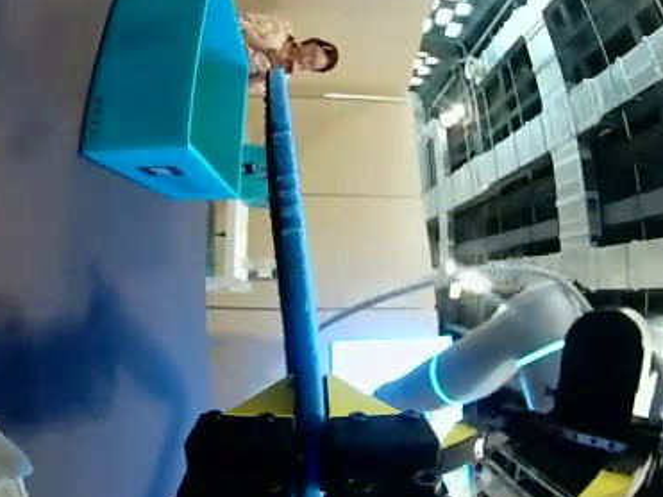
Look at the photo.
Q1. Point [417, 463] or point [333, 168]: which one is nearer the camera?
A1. point [417, 463]

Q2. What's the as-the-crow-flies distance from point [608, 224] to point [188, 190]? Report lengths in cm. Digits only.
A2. 470

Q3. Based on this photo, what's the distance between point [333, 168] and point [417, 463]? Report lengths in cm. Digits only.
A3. 262

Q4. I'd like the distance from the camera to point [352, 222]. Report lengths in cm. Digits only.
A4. 252

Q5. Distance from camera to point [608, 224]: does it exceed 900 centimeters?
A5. No.

